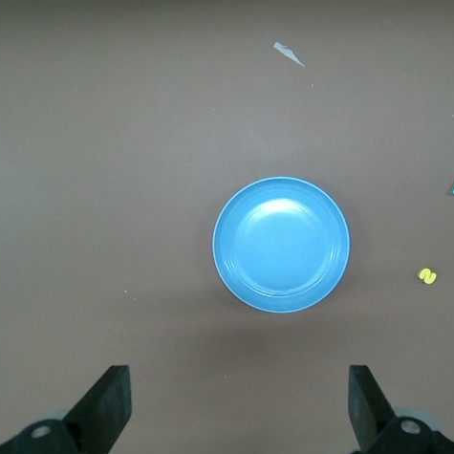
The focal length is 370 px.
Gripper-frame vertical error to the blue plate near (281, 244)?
Up: 0.5 in.
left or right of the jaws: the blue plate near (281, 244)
Right.
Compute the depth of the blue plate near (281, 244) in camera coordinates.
About 21.7 in.
